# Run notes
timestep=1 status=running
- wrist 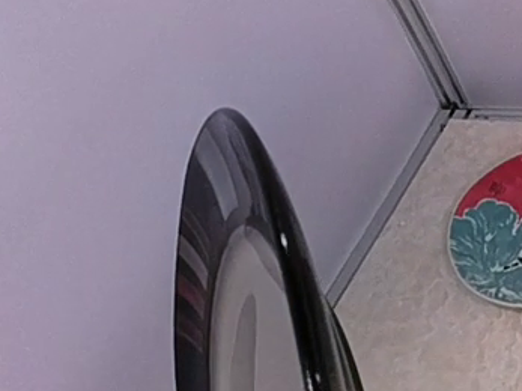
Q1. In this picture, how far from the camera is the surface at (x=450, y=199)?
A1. Somewhere near 25.3 inches.

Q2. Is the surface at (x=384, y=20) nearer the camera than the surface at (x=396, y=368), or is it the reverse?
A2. The surface at (x=396, y=368) is closer to the camera.

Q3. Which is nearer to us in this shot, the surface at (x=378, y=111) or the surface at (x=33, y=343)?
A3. The closer one is the surface at (x=33, y=343).

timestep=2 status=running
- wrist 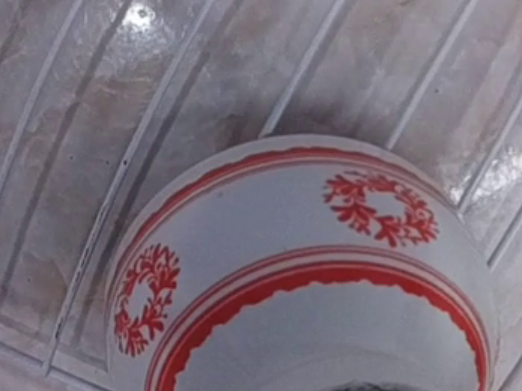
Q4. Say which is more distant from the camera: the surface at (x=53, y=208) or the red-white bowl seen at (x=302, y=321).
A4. The surface at (x=53, y=208) sits farther back.

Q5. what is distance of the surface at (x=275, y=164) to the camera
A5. Looks like 4.8 inches.

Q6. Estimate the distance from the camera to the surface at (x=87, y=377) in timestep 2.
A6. The depth is 6.8 inches.

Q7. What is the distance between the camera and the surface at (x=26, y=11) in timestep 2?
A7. 5.8 inches or so.

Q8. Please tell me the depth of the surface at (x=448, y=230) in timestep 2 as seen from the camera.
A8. The depth is 4.6 inches.

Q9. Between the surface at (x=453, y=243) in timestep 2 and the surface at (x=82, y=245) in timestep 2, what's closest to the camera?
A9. The surface at (x=453, y=243) in timestep 2 is the nearer one.

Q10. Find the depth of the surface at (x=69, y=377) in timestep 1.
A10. The depth is 18.8 inches.

